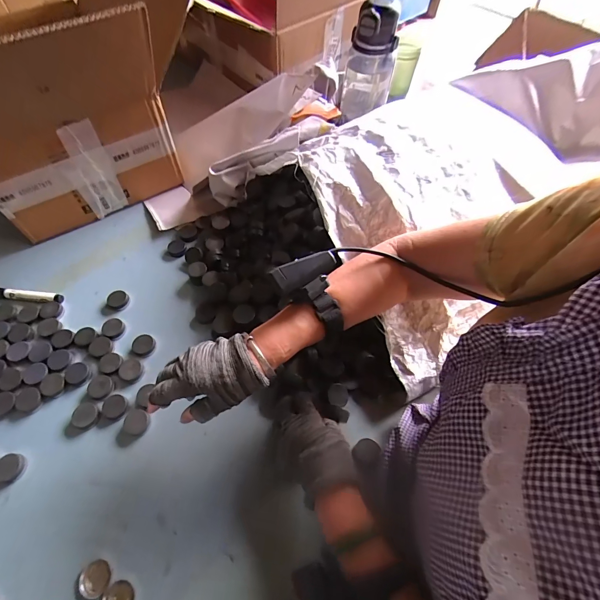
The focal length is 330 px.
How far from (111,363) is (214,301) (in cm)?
18.1

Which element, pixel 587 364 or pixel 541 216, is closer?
pixel 587 364

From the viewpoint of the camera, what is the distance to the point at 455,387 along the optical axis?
0.301 metres

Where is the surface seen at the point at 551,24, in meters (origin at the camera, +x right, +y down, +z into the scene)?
(0.627, -0.689, 0.923)

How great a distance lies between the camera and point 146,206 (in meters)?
0.673

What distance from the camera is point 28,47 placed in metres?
0.379

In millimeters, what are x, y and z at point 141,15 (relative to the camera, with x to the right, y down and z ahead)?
(-199, -353, 421)

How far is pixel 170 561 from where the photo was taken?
35.3cm

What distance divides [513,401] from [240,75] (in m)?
0.925

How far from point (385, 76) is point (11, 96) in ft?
2.191

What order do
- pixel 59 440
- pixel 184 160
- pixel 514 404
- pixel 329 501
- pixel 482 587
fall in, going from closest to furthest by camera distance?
1. pixel 482 587
2. pixel 514 404
3. pixel 329 501
4. pixel 59 440
5. pixel 184 160

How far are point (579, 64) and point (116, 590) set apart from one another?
1.087m

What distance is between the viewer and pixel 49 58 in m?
0.406

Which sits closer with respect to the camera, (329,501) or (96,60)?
(329,501)

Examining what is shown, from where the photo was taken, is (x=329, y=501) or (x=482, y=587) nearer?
(x=482, y=587)

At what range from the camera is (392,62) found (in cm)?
68.2

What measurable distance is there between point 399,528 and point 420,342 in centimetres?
22.6

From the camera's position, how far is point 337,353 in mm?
465

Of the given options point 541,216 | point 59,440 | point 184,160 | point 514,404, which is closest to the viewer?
point 514,404

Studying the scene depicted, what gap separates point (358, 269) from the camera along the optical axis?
0.387 meters

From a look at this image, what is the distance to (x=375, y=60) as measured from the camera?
0.664m

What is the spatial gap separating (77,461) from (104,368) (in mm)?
128

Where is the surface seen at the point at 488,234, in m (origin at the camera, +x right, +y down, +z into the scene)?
(0.170, -0.058, 0.319)
